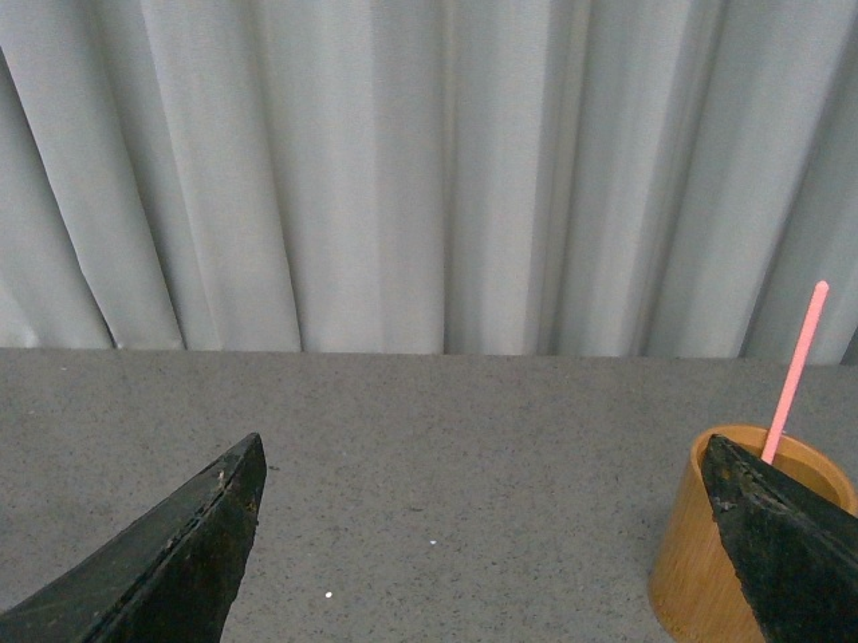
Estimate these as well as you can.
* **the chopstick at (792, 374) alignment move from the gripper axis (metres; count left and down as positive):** (-0.21, 0.11)
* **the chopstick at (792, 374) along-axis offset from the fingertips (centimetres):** 19
